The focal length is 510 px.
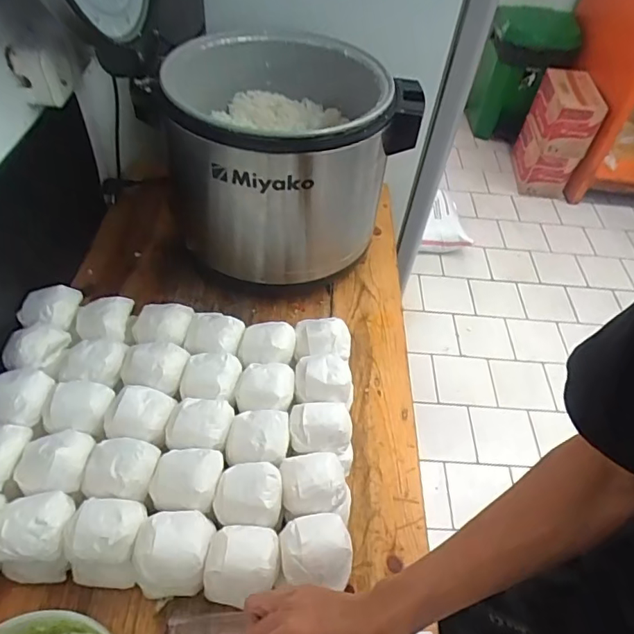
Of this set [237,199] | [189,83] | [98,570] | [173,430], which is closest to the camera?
[98,570]

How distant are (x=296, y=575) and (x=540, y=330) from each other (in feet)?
5.104

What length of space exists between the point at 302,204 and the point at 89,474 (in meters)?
0.452

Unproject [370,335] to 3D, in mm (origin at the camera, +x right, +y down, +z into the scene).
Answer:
(90, 31, 845)

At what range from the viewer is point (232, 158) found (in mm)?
681

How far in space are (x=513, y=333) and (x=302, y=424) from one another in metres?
1.353

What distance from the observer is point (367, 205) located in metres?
0.831

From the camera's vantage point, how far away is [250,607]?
480 millimetres

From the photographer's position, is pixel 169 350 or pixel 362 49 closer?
pixel 169 350

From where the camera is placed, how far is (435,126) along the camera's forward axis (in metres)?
1.025

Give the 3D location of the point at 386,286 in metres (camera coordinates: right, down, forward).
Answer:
(0.127, -0.057, 0.934)

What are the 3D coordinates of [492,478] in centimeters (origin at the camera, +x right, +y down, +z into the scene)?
(50.5, 46.5, 145.5)

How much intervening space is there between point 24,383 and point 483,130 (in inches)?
96.24

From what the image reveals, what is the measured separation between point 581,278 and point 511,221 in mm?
367

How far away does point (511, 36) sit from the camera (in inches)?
81.78

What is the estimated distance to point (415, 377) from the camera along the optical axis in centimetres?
162.3

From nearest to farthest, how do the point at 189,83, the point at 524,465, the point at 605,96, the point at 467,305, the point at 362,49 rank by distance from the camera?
the point at 362,49 < the point at 189,83 < the point at 524,465 < the point at 467,305 < the point at 605,96

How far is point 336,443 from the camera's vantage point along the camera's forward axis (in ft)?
2.157

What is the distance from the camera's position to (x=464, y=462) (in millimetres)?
1482

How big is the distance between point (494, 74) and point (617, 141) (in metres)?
0.637

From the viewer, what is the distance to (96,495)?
59.1 centimetres

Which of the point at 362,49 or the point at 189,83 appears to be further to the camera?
the point at 189,83

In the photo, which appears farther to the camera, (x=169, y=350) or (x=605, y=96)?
(x=605, y=96)
